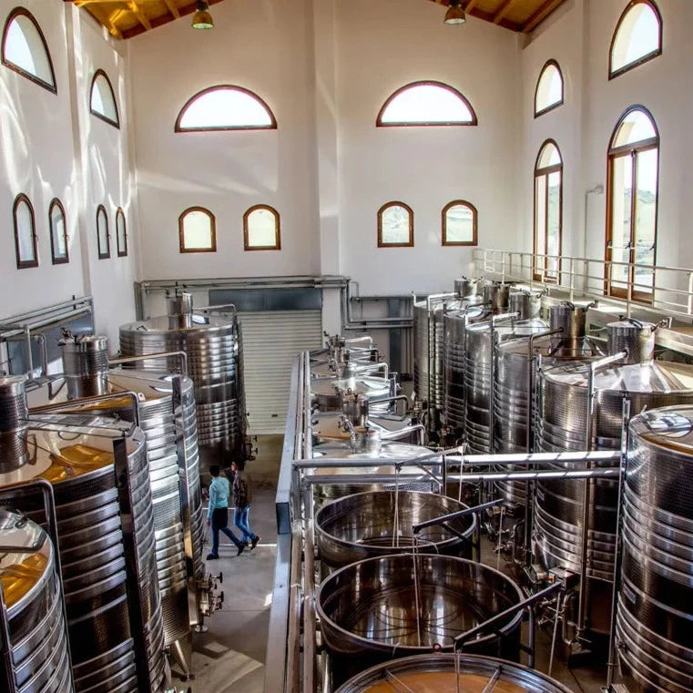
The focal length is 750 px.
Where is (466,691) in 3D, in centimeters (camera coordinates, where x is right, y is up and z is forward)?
(45, -130, 284)

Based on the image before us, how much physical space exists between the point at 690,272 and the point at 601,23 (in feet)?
20.7

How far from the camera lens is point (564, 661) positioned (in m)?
6.38

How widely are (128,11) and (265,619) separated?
38.5 ft

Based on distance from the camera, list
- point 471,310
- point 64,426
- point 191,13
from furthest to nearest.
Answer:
point 191,13 → point 471,310 → point 64,426

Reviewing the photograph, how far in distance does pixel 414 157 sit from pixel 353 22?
3067 mm

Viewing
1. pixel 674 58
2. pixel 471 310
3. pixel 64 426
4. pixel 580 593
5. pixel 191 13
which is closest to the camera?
pixel 64 426

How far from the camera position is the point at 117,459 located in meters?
4.55

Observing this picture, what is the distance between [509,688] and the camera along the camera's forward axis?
2.84 m

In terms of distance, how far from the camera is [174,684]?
6.79 m

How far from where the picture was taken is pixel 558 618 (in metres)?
6.13

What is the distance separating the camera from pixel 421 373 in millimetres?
14242

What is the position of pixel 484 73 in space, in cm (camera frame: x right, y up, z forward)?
(294, 585, 1606)

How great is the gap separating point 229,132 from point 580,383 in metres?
11.9

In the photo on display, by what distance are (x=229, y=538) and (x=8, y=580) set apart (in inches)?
260

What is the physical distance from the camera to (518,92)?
16172mm

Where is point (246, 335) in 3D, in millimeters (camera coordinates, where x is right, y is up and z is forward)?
(-2185, 238, 16359)

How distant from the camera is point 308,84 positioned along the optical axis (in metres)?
15.9

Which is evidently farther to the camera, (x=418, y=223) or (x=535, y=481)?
(x=418, y=223)

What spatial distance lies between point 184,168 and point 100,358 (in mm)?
10311

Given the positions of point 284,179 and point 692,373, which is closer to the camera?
point 692,373

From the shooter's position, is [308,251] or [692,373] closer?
[692,373]

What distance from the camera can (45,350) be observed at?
9953 millimetres
